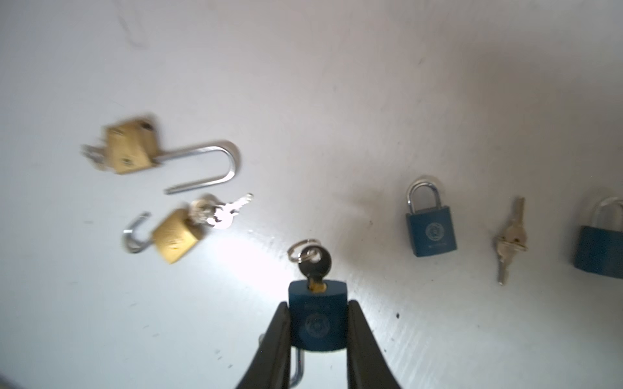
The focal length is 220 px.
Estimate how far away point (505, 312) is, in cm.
13.9
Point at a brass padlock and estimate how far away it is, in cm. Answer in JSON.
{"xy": [130, 153], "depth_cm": 14.4}
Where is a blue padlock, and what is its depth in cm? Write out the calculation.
Pixel: (319, 297)
Endpoints: (288, 298), (347, 298)
Size in pixels = 347 - 288 = 59 px
True size: about 2.3 cm
Distance = focal length * true size / size in pixels = 220 * 2.3 / 59 = 8.6 cm
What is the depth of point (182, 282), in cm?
15.5
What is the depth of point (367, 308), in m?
0.146
